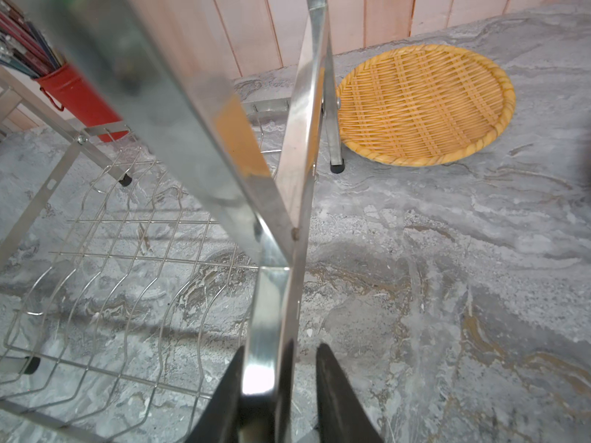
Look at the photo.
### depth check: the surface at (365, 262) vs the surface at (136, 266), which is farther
surface at (136, 266)

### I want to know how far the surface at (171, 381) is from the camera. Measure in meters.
0.217

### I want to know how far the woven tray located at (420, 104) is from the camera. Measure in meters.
0.292

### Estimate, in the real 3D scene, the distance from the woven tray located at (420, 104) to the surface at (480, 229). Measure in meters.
0.151

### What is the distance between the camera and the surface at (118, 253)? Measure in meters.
0.299

